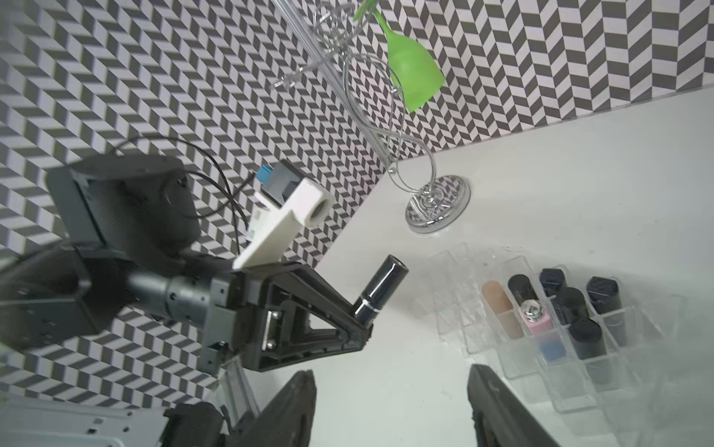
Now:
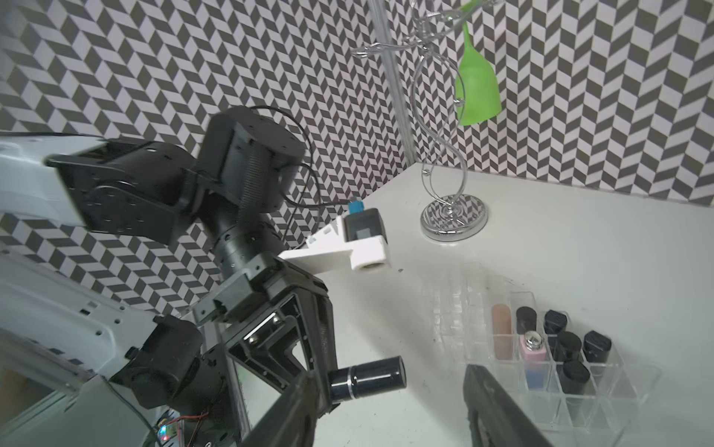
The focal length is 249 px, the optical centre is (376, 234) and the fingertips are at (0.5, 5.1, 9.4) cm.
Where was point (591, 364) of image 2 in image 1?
[604, 315]
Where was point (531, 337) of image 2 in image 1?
[530, 307]
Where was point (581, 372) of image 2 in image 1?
[592, 330]
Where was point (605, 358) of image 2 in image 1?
[618, 303]
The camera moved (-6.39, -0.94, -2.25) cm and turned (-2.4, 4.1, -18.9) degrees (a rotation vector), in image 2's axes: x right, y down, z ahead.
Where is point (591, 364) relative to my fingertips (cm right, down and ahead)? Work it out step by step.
Match in image 1: (604, 315)
Lens distortion: small
Corrected for the turn = (604, 315) rotated by (2.4, -4.1, 18.9) degrees = (537, 361)
Disparity in x = 537 − 591 = -54 px
Pixels from centre = 537 − 376 = 161 px
Depth = (focal length × move right − pixels from centre × move ahead) ÷ disparity = (249 × (-6.39) − 161 × (-2.25)) ÷ (-54) = (-1591.11 − (-362.25)) ÷ (-54) = -1228.86 ÷ (-54) = 22.8 cm
Right of the camera ≈ 19.7 cm
Down from the camera ≈ 11.1 cm
From the fingertips = (right, down, depth) − fingertips = (19.7, 11.1, 22.8) − (0.5, 5.1, 9.4) = (19.2, 6.0, 13.4) cm
Would the fingertips close on that exact spot? no
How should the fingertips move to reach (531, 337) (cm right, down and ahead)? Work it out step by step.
Match in image 1: (530, 307)
Lens distortion: small
Corrected for the turn = (530, 307) rotated by (2.4, -4.1, 18.9) degrees = (476, 334)
Disparity in x = 476 − 531 = -55 px
Pixels from centre = 476 − 376 = 100 px
Depth = (focal length × move right − pixels from centre × move ahead) ÷ disparity = (249 × (-6.39) − 100 × (-2.25)) ÷ (-55) = (-1591.11 − (-225)) ÷ (-55) = -1366.11 ÷ (-55) = 24.8 cm
Right of the camera ≈ 15.4 cm
Down from the camera ≈ 9.5 cm
From the fingertips = (right, down, depth) − fingertips = (15.4, 9.5, 24.8) − (0.5, 5.1, 9.4) = (14.9, 4.4, 15.4) cm
Would the fingertips close on that exact spot? no
